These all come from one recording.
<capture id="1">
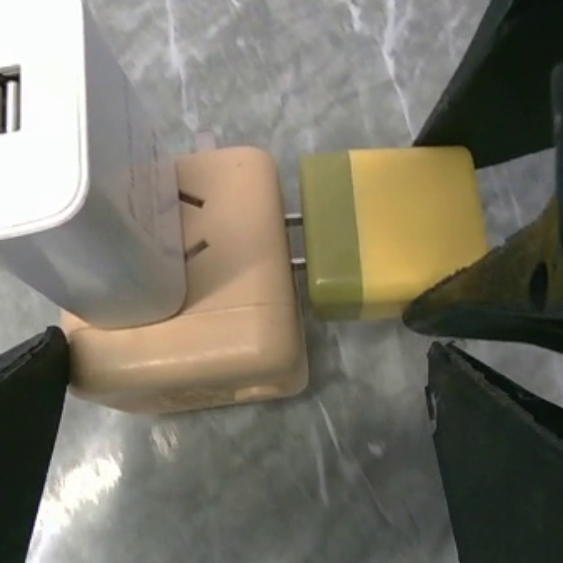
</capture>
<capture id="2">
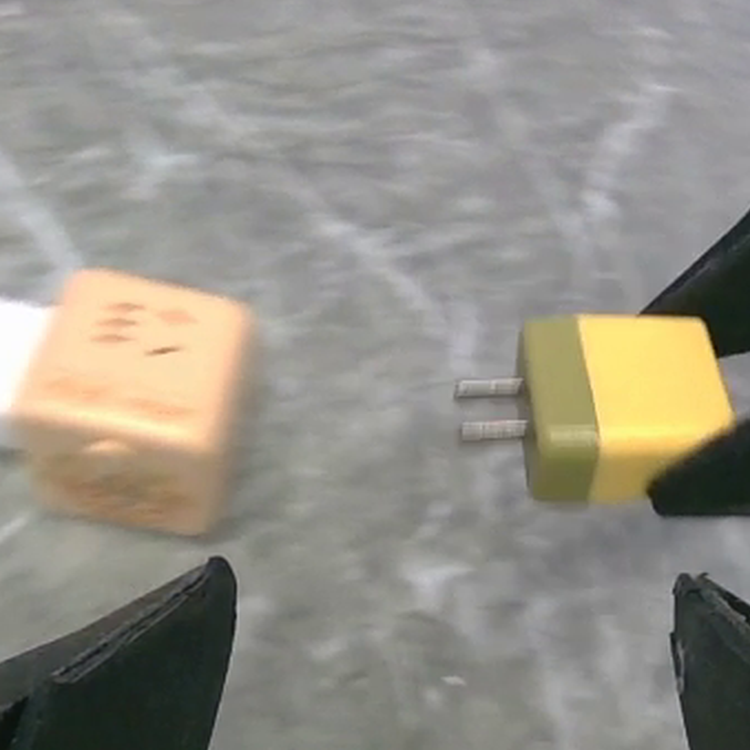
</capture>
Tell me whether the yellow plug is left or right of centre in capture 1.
right

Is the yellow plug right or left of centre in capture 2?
right

